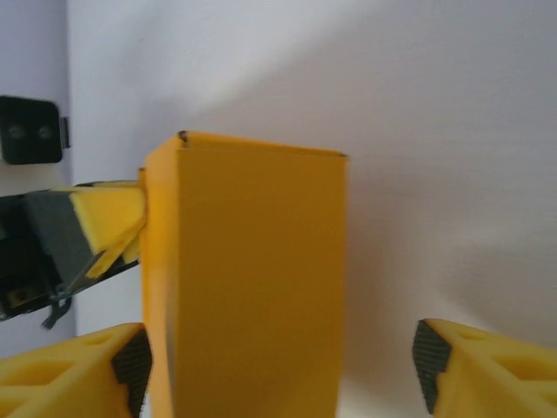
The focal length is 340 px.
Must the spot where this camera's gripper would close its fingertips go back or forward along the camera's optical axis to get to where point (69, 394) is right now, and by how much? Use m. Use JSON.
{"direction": "back", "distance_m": 0.033}

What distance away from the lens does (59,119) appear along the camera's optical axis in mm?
209

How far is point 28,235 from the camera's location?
0.588ft

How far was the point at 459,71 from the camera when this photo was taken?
98 millimetres

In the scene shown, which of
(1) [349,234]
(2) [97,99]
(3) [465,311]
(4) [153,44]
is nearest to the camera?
(3) [465,311]

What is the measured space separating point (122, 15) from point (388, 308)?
1.142 feet

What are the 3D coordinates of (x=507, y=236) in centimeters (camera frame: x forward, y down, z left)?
(9.1, 0.8, -6.1)

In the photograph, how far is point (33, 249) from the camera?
7.01 inches

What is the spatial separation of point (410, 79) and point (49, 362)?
12.4cm

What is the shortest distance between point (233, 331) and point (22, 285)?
0.514ft

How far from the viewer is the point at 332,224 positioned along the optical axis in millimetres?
92

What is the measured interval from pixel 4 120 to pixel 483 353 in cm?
23.3

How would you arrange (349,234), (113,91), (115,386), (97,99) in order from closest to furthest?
(115,386), (349,234), (113,91), (97,99)

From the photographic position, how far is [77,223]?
155 mm

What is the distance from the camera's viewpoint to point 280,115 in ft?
0.520

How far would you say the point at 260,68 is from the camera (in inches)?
6.61

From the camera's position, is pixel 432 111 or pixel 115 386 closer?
pixel 115 386

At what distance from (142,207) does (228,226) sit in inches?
3.92

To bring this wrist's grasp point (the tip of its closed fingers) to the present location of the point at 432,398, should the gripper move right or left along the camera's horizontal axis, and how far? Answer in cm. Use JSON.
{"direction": "right", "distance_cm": 3.7}

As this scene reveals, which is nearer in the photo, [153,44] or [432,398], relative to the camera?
[432,398]

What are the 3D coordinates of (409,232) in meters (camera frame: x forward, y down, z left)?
(0.112, 0.008, -0.043)

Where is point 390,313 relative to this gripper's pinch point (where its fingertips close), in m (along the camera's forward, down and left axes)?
(0.026, 0.001, -0.038)

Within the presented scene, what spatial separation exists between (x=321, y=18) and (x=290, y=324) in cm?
11.8

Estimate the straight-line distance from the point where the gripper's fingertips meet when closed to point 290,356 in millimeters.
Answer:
6

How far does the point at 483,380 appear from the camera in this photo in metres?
0.064

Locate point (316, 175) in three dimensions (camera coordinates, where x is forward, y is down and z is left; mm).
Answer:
(88, -9, -9)
